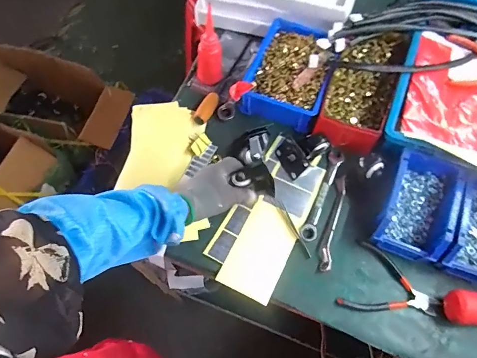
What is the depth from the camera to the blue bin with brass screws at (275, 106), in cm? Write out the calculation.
Opposite edges: (306, 26), (274, 122)
Actual span across the view: about 19.6 cm
Apparent span = sqrt((306 - 274)^2 + (122 - 26)^2) = 101 px
Focal length: about 360 px
Depth = focal length * actual span / apparent span = 360 * 19.6 / 101 = 69.9 cm
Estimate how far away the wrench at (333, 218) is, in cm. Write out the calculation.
Opposite edges: (341, 175), (322, 272)
Actual span across the view: about 16.8 cm
Apparent span = sqrt((341 - 322)^2 + (272 - 175)^2) = 99 px
Depth = focal length * actual span / apparent span = 360 * 16.8 / 99 = 61.1 cm
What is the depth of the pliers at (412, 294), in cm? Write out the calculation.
Opposite edges: (360, 243), (441, 313)
Actual span across the view: about 17.0 cm
Apparent span = sqrt((441 - 360)^2 + (313 - 243)^2) = 107 px
Depth = focal length * actual span / apparent span = 360 * 17.0 / 107 = 57.2 cm
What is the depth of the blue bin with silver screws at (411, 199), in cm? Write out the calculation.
Opposite edges: (438, 157), (404, 258)
Actual span across the view: about 17.3 cm
Apparent span = sqrt((438 - 404)^2 + (258 - 157)^2) = 107 px
Depth = focal length * actual span / apparent span = 360 * 17.3 / 107 = 58.2 cm
